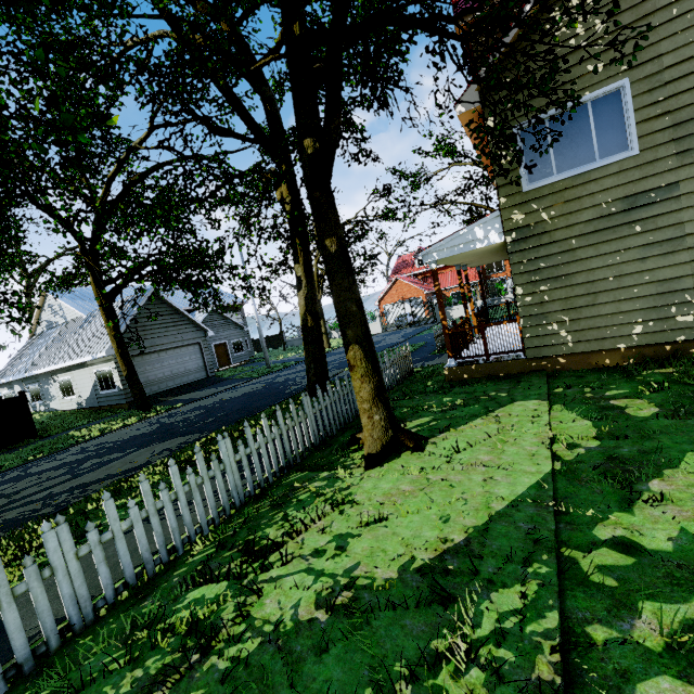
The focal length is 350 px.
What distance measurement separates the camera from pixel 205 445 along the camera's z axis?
29.3 feet

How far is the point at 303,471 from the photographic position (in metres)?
5.71

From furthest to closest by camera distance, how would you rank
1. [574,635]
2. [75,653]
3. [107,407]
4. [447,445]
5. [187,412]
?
1. [107,407]
2. [187,412]
3. [447,445]
4. [75,653]
5. [574,635]

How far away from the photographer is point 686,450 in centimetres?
387

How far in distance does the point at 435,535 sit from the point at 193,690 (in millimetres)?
2215

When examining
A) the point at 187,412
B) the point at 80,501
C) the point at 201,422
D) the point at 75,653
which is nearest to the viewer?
the point at 75,653

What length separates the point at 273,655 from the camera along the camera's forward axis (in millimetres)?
2502

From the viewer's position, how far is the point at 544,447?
4.55m

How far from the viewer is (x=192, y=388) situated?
2116cm

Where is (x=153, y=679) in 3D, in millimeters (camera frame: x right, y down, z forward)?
(-1421, 2439, 2547)

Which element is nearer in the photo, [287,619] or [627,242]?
[287,619]

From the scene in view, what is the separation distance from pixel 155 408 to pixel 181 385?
15.1 feet

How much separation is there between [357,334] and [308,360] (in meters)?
6.82

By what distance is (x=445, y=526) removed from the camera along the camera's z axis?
11.4 ft

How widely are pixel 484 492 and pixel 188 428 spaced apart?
10.3 m

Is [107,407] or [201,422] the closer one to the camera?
[201,422]

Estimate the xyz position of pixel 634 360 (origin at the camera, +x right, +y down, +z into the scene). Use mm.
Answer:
(5769, 272, 6953)

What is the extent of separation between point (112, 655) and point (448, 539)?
3.02 meters

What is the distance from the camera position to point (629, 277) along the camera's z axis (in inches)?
277

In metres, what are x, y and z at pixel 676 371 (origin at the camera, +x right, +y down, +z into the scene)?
(5.89, 0.44, 6.21)

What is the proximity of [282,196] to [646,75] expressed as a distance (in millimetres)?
9934

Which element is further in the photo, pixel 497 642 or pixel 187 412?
pixel 187 412

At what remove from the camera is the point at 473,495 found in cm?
388
